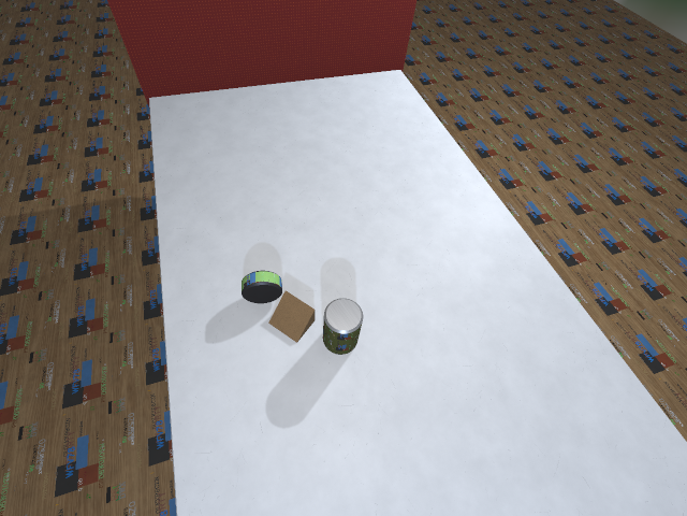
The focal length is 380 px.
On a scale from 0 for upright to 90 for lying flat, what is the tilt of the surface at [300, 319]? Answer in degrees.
50°.
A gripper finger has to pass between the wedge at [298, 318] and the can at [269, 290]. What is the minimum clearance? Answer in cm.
0.8 cm.
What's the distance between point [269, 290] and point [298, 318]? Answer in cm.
8.4 cm.
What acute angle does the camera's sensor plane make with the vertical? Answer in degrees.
54°.
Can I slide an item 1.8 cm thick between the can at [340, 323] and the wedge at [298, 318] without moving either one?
Yes.
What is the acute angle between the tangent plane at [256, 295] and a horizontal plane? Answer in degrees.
90°.
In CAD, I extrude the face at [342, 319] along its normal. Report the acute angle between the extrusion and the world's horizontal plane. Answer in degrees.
90°.
